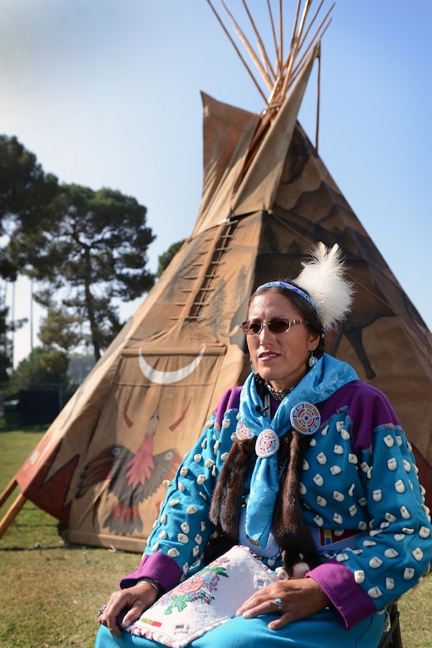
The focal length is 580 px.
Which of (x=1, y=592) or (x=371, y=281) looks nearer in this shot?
(x=1, y=592)

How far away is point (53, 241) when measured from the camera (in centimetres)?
2108

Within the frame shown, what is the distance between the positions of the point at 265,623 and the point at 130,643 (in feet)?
1.13

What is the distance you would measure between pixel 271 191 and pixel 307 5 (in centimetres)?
219

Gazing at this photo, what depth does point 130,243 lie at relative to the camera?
22.3m

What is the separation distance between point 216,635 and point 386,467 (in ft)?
1.91

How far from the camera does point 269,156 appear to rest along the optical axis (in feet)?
16.6

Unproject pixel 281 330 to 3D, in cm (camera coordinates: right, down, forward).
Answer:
(20, 2, 176)

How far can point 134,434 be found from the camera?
4.27 metres

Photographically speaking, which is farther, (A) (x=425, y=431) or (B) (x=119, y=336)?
(B) (x=119, y=336)

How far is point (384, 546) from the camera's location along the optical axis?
1420 mm

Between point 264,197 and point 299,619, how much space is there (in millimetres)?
3919

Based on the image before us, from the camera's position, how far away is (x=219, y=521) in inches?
65.5

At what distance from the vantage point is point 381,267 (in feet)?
16.3

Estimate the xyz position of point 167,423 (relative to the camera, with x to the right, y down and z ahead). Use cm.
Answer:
(-36, 72, 419)

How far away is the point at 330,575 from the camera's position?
1389 millimetres

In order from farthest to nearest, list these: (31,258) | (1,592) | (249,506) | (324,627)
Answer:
(31,258) > (1,592) > (249,506) > (324,627)

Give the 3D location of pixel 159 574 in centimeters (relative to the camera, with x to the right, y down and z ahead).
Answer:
(-15, 69, 158)

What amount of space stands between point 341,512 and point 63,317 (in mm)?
20941

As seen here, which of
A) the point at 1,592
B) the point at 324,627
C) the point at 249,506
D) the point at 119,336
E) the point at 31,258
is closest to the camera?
the point at 324,627

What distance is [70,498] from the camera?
4.27 metres

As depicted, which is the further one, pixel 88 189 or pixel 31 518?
pixel 88 189

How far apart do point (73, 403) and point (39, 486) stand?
750 millimetres
